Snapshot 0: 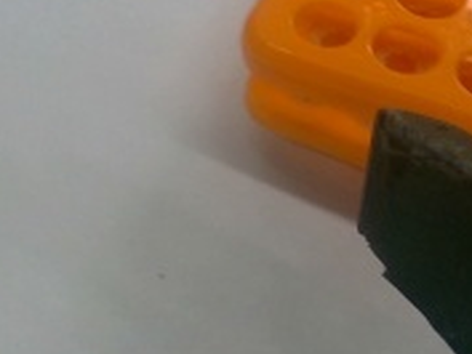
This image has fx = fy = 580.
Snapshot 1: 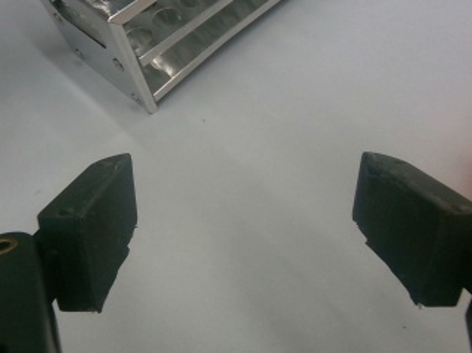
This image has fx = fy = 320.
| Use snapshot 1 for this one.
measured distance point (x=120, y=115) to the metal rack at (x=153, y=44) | 58 millimetres |
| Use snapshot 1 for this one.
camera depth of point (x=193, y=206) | 182 millimetres |
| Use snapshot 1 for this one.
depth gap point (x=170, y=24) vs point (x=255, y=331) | 40 millimetres |
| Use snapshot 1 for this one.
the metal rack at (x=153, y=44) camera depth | 184 millimetres |
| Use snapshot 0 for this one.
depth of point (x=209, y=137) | 208 millimetres |
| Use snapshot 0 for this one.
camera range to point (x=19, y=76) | 217 millimetres |
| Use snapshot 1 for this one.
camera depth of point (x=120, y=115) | 217 millimetres |
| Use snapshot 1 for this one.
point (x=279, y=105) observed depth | 213 millimetres |
